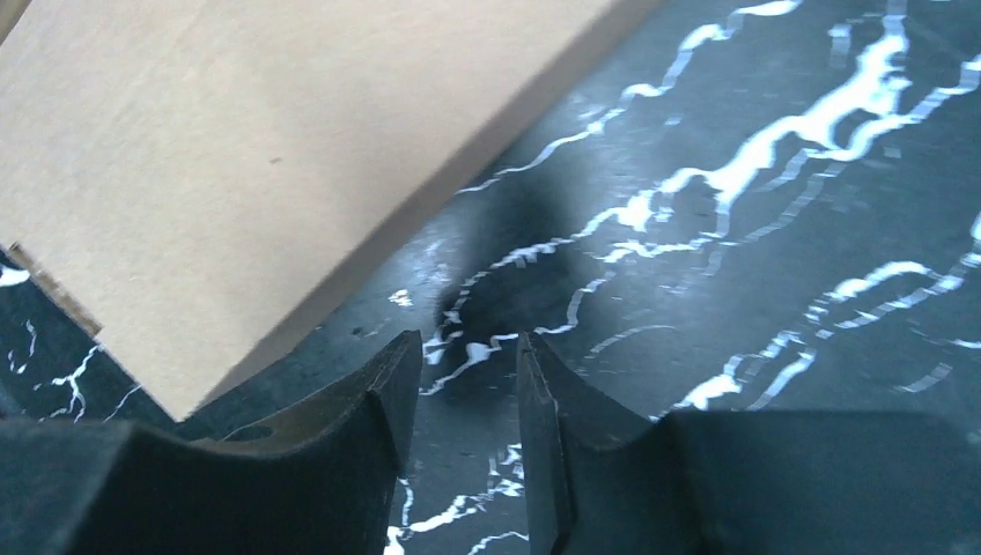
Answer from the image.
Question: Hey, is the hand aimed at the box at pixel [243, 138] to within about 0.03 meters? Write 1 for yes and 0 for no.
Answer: 0

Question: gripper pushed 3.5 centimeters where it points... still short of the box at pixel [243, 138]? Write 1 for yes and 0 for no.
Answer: 0

